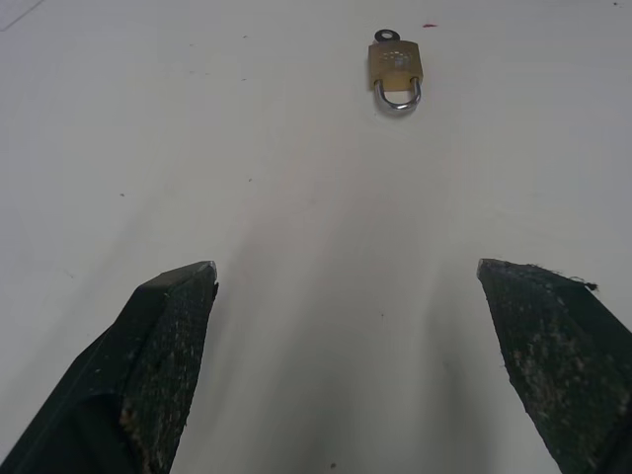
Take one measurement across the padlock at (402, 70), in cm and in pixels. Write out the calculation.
Actual size ≈ 2.4 cm
Edges: (368, 70), (422, 70)
Size in the image = 422 − 368 = 54 px
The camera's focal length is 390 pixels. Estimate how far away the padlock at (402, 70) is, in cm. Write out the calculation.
Distance from the camera = focal length × actual size / size in the image = 390 × 2.4 / 54 = 17.3 cm
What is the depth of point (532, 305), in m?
0.077
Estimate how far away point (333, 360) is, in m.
0.129
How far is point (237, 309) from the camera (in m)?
0.138
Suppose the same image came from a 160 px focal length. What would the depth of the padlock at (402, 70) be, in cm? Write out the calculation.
Distance from the camera = focal length × actual size / size in the image = 160 × 2.4 / 54 = 7.1 cm
